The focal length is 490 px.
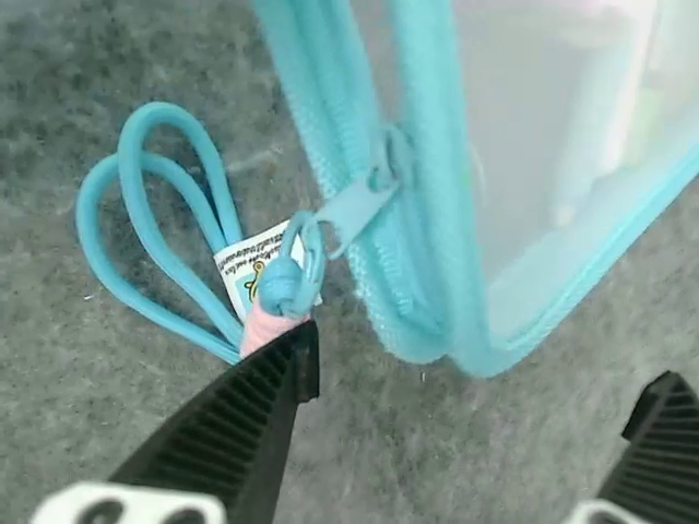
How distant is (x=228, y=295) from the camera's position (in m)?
0.17

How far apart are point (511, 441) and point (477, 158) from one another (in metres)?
0.12

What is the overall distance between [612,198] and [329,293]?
12.2 centimetres

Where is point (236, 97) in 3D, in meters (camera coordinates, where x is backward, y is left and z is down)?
(-0.158, 0.040, -0.053)

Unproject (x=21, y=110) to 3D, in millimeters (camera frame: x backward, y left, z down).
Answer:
(-142, 98, -44)

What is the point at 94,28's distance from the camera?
144 mm

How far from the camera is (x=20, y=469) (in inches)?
6.18

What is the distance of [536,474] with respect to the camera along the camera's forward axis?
21.4 cm

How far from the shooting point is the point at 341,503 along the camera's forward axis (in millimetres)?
189

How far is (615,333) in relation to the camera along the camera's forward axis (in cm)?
21.6

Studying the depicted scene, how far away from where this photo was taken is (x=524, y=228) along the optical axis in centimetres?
19.3

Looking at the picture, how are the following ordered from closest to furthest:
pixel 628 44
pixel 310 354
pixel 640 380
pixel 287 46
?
pixel 310 354, pixel 287 46, pixel 628 44, pixel 640 380

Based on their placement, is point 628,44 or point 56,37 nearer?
point 56,37

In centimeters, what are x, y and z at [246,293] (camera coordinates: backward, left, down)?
(-16.6, 3.8, 1.0)

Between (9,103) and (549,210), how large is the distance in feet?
0.61

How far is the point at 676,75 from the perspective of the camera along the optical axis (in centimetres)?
20.4

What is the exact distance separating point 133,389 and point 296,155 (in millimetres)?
94

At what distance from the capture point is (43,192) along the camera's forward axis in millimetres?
147

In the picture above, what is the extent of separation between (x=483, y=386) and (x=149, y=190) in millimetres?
144

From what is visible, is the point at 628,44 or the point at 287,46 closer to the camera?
the point at 287,46

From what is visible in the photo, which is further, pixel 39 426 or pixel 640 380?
pixel 640 380

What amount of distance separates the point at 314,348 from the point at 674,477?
80mm

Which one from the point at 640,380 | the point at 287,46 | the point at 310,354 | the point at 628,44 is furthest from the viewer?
the point at 640,380
